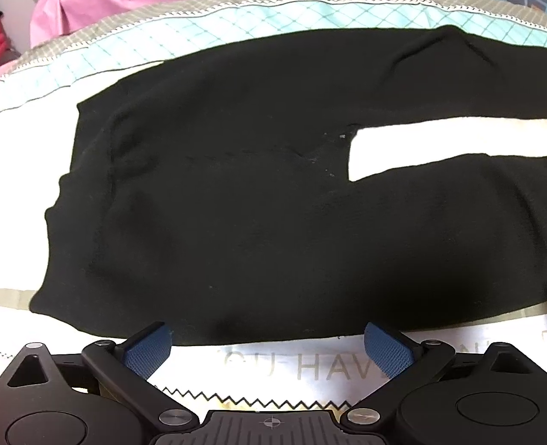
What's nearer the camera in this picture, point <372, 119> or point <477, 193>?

I'd say point <477, 193>.

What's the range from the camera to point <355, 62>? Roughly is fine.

About 284 millimeters.

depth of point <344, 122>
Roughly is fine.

It's 264 millimeters away.

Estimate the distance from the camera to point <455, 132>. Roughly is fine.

Around 253 millimeters.

